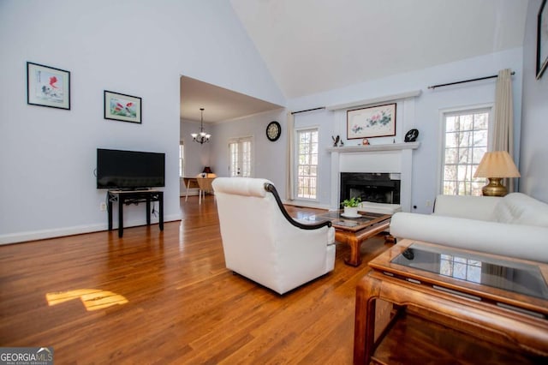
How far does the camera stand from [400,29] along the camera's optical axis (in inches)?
173

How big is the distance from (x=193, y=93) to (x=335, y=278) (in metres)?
5.18

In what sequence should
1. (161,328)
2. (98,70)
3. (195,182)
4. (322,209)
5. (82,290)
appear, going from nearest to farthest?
(161,328) → (82,290) → (98,70) → (322,209) → (195,182)

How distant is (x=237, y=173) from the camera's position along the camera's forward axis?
8594mm

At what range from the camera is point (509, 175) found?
9.58ft

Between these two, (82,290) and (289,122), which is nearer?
(82,290)

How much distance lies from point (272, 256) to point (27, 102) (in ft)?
12.3

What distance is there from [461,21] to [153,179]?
5.56m

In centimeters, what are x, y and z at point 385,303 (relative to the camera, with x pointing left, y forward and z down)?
(-83, 185, 90)

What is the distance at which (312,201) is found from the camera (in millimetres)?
6539

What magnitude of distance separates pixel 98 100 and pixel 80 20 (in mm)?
1072

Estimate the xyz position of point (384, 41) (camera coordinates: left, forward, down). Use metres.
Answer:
(-2.06, 4.66, -2.64)

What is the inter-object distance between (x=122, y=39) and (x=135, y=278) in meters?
3.63

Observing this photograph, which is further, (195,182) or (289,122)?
(195,182)

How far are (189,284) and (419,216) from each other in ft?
6.09

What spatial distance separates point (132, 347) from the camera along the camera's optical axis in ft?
4.43

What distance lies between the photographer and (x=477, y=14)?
3773 millimetres

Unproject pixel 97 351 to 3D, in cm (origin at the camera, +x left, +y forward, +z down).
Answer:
(93, 131, 89)

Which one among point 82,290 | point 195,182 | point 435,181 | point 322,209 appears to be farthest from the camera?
point 195,182

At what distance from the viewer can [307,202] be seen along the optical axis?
6637mm

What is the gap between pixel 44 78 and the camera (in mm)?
3254

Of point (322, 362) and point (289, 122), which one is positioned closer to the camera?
point (322, 362)

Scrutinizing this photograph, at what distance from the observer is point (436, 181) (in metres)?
4.63
